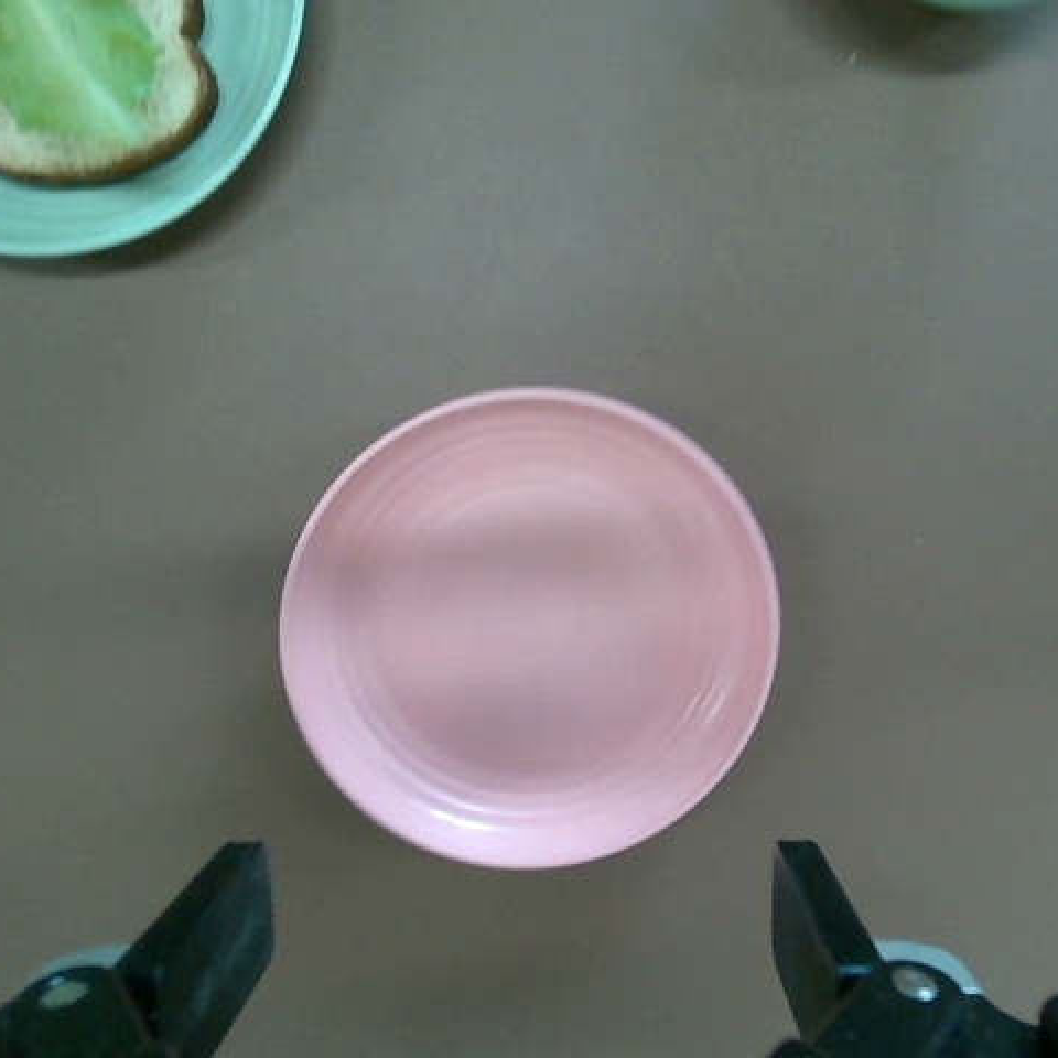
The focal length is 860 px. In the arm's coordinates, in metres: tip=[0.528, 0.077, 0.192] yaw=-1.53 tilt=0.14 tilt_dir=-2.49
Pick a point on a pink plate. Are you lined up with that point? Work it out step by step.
Pink plate: at (530, 627)
Where the gripper would land: (514, 590)
Gap right in the picture ≈ 0.005 m
Gap up in the picture ≈ -0.016 m
Picture right, in the arm's axes = (cos(yaw), sin(yaw)) = (cos(-1.53), sin(-1.53)) = (0.041, -0.999)
Picture up, in the arm's axes = (-sin(yaw), cos(yaw)) = (0.999, 0.041)
Move = gap right × picture right + gap up × picture up = 0.005 × (0.041, -0.999) + (-0.016) × (0.999, 0.041) = (-0.016, -0.006) m
New position = tip + move = (0.528, 0.077) + (-0.016, -0.006) = (0.512, 0.071) m
Length of the move = √((-0.016)² + (-0.006)²) = 0.017 m
Lined up (within 0.02 m)? 0.017 < 0.02, so yes
